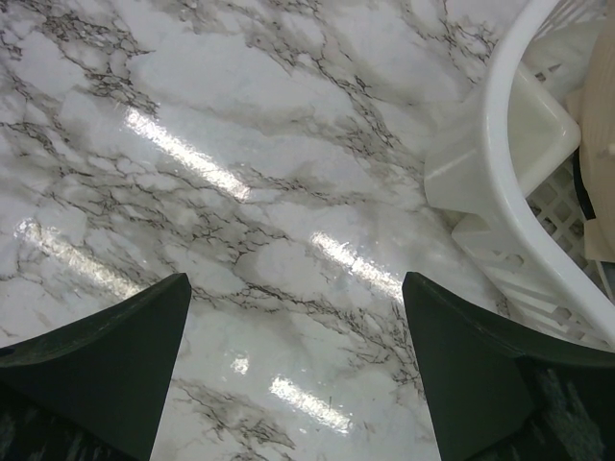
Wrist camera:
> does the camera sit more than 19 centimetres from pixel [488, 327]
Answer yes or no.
no
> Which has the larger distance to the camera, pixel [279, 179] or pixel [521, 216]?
pixel [279, 179]
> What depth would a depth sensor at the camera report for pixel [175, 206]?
32.1 centimetres
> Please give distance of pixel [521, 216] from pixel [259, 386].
24.9 centimetres
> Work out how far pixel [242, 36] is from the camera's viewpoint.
32.7 centimetres
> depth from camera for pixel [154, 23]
32.1 centimetres
